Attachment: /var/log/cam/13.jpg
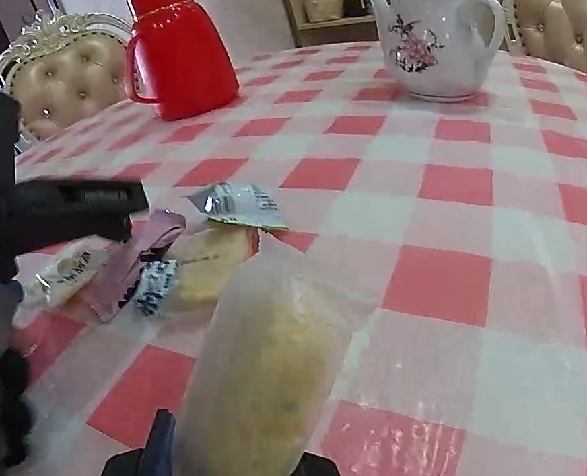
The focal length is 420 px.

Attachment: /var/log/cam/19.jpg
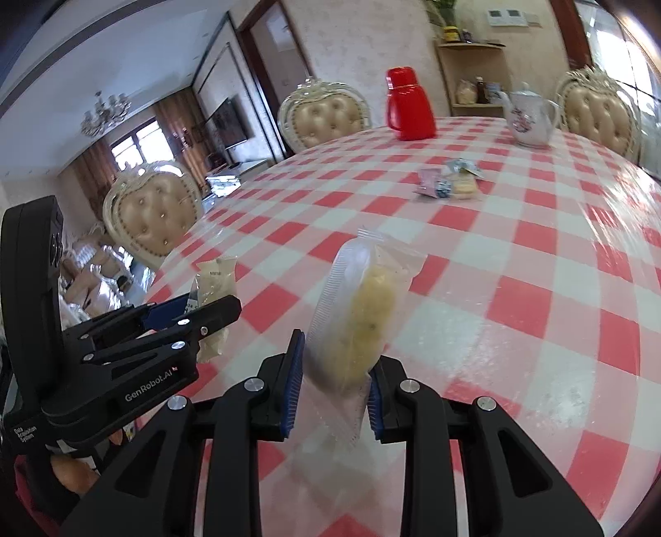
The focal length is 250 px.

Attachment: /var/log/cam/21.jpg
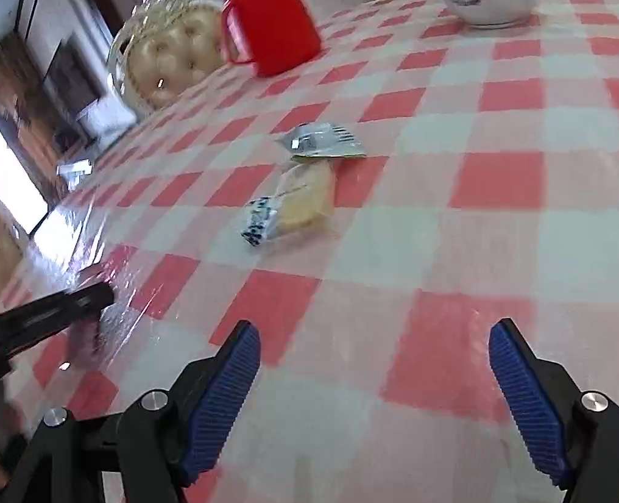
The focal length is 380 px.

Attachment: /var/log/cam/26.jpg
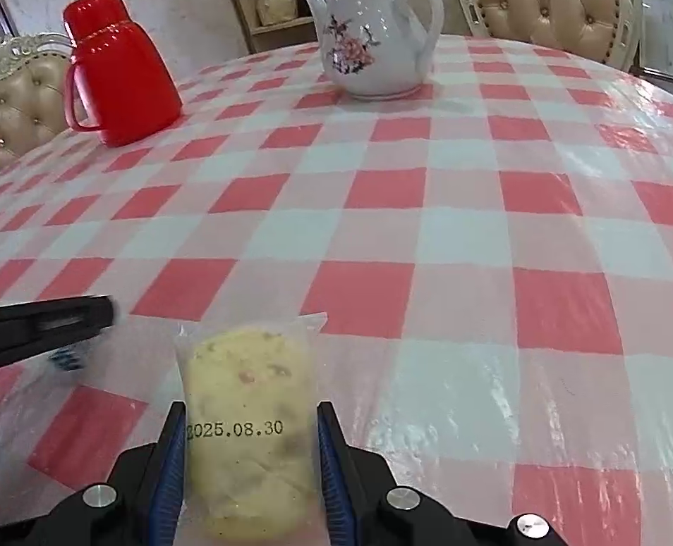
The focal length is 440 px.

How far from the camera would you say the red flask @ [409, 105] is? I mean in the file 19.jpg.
0.585 meters
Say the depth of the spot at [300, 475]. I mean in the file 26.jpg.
0.110 meters
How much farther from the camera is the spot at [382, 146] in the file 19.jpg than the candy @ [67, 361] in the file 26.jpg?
0.449 meters
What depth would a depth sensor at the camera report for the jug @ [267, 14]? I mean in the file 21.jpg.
0.505 meters
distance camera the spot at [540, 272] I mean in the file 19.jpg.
0.185 meters
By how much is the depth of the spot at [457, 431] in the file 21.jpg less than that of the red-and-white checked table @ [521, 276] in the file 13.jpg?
0.085 meters
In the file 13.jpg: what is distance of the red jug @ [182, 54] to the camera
0.534 meters
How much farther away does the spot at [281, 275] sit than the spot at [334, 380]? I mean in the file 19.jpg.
0.209 meters
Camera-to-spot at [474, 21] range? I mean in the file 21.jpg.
0.375 meters
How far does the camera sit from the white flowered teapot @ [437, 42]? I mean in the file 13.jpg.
0.402 meters
